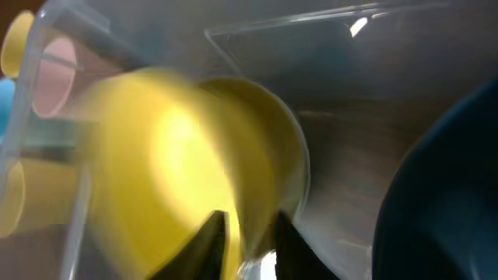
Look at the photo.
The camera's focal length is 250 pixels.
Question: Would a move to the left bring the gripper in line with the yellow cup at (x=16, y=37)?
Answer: Yes

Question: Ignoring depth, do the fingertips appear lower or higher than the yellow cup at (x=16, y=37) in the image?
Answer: Lower

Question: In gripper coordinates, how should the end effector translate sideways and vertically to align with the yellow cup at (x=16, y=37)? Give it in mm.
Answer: left by 258 and up by 58

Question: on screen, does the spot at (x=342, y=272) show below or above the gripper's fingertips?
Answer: Below

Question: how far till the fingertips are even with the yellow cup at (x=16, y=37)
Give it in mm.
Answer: 227

